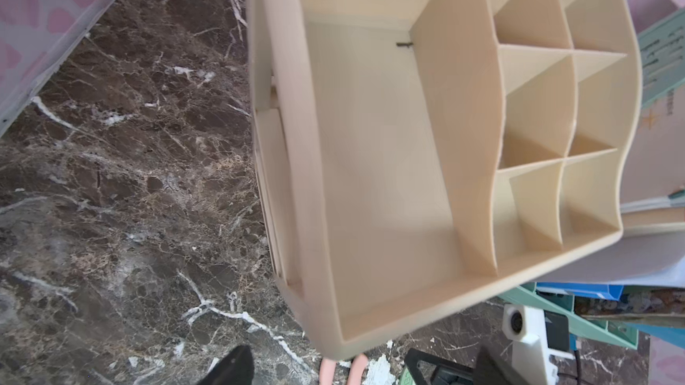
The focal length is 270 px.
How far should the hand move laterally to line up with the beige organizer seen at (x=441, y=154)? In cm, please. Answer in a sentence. In the left-right direction, the beige organizer seen at (x=441, y=154) is displaced from the claw by 4.6 cm to the right.
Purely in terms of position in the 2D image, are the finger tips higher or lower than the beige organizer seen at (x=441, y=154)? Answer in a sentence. In the 2D image, the finger tips appear lower than the beige organizer seen at (x=441, y=154).
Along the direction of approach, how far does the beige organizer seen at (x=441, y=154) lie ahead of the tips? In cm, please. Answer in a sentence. The remaining forward travel before the fingers are even with the beige organizer seen at (x=441, y=154) is 8.9 cm.
